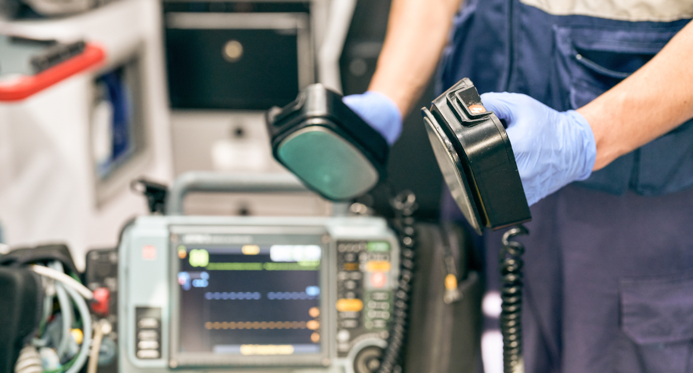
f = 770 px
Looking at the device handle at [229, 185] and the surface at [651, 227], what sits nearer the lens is the surface at [651, 227].
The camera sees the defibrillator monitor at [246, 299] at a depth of 87.9cm.
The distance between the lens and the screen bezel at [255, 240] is 87.3cm.
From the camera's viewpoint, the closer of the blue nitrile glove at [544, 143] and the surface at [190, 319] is the blue nitrile glove at [544, 143].
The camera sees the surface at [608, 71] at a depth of 75.3cm.
